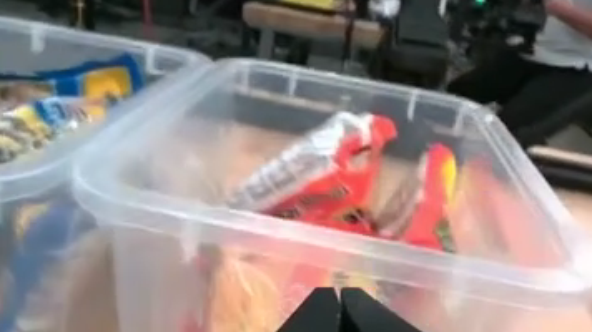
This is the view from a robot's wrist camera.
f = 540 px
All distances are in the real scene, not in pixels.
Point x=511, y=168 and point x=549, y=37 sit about 2073 millimetres from each other.
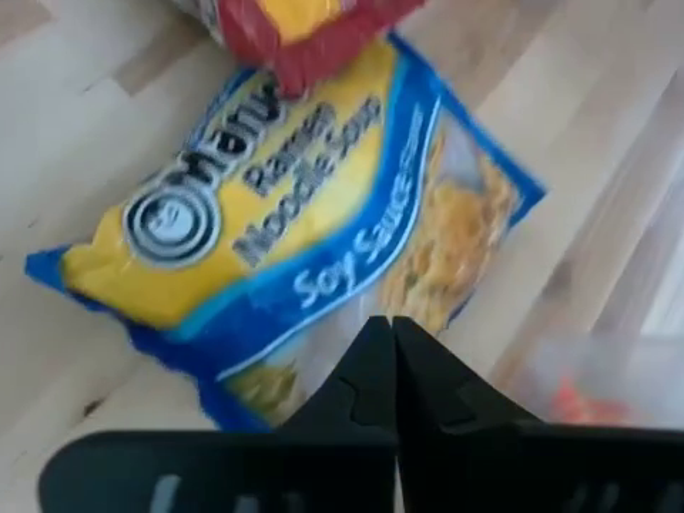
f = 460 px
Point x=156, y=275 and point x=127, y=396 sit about 46 millimetres from each other.
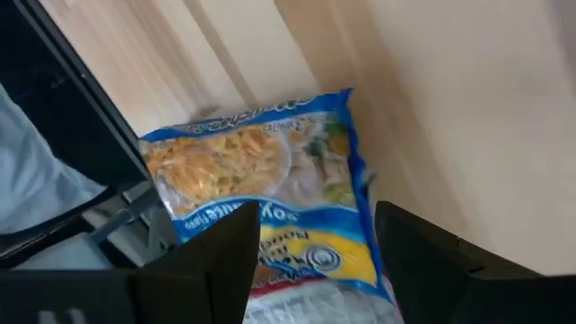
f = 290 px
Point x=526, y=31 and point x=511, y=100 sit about 26 millimetres from each other.
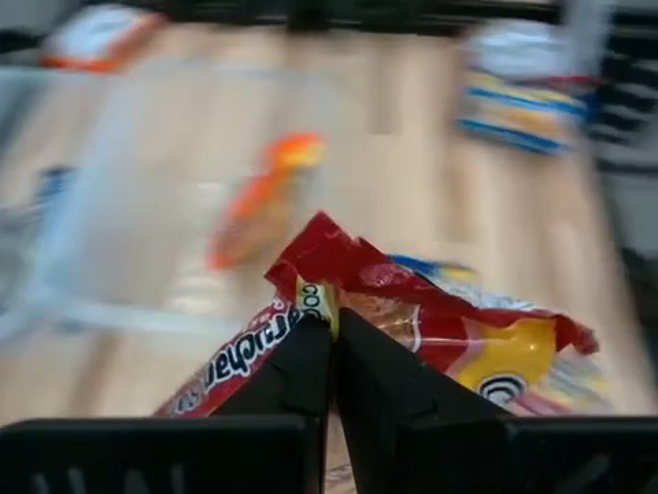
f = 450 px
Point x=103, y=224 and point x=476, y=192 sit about 451 millimetres from each other.
